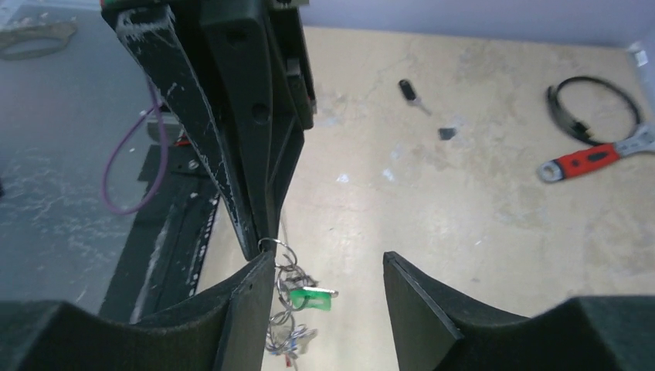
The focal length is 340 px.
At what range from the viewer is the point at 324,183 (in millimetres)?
513

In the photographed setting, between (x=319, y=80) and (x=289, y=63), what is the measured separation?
0.453 meters

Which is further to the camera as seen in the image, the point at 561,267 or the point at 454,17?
the point at 454,17

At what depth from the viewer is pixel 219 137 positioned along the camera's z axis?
153mm

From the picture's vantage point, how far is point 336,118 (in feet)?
1.862

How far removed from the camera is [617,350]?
31 millimetres

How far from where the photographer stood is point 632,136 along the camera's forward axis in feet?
1.766

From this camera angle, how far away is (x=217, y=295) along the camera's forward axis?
91 millimetres

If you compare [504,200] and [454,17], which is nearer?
[504,200]

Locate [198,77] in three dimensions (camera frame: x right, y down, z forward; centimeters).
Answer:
(-5.5, -4.6, 13.6)

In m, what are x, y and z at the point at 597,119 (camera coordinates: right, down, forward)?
(0.453, -0.121, 0.569)

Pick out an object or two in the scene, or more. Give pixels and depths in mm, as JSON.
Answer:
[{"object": "wrench", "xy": [588, 161], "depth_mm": 513}]

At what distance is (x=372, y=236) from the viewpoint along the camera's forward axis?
47.5cm

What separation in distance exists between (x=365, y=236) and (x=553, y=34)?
0.573 m

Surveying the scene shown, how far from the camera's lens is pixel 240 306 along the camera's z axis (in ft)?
0.289

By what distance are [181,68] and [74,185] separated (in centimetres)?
49.9

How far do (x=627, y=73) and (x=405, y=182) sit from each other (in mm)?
496
